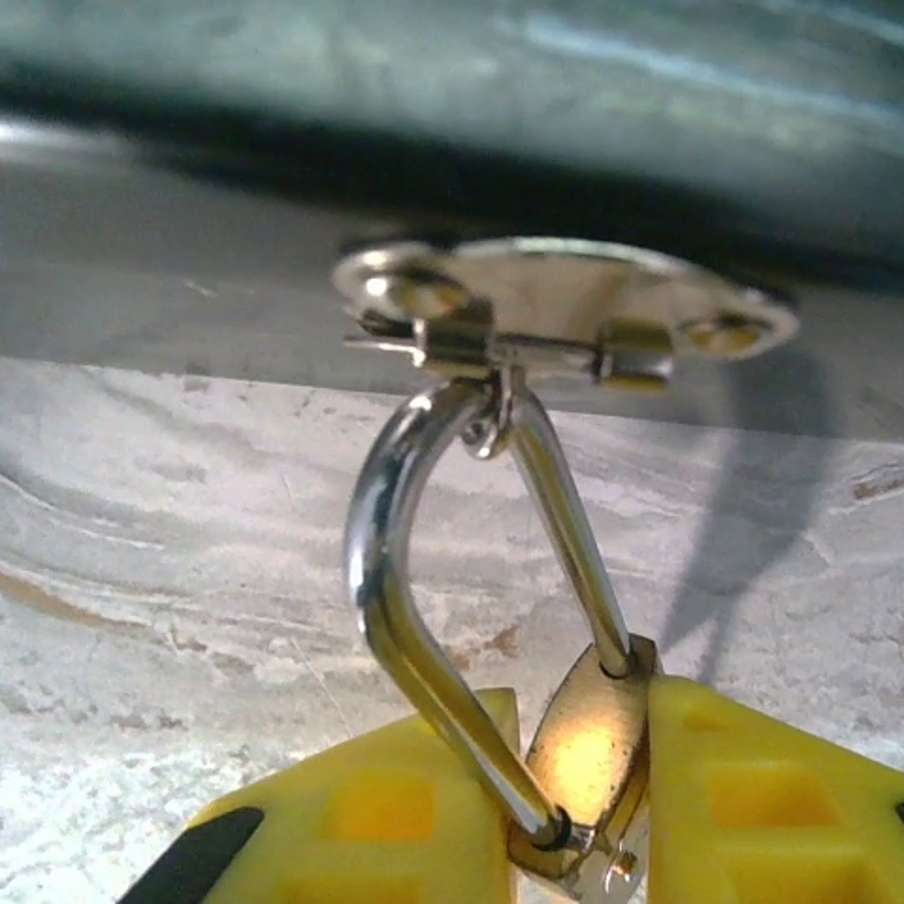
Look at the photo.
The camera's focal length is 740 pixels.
which way would the brass padlock at <590, 739> have to go, left or right, to be in the middle of the frame horizontally?

Left.

So to get the brass padlock at <590, 739> to the hasp at <562, 311>, are we moving it closer to the camera or farther from the camera?

Closer.

To reach the hasp at <562, 311> in this image, which way should the brass padlock at <590, 739> go vertically?

Up.

